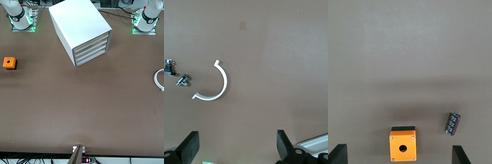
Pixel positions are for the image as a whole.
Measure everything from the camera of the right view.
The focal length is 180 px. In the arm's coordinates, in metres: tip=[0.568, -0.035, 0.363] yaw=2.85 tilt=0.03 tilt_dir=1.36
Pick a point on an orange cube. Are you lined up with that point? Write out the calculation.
Orange cube: pixel (402, 146)
Spot straight below the gripper: (408, 87)
Gap right in the picture ≈ -0.017 m
Gap up in the picture ≈ -0.162 m
Picture right, in the arm's axes = (cos(yaw), sin(yaw)) = (cos(2.85), sin(2.85)) = (-0.958, 0.287)
Picture up, in the arm's axes = (-sin(yaw), cos(yaw)) = (-0.287, -0.958)
Move = gap right × picture right + gap up × picture up = -0.017 × (-0.958, 0.287) + (-0.162) × (-0.287, -0.958) = (0.063, 0.150) m
Target = tip + move = (0.568, -0.035) + (0.063, 0.150) = (0.631, 0.115) m
Length of the move = √(0.063² + 0.150²) = 0.163 m
Lined up (within 0.02 m)? 0.163 ≥ 0.02, so no
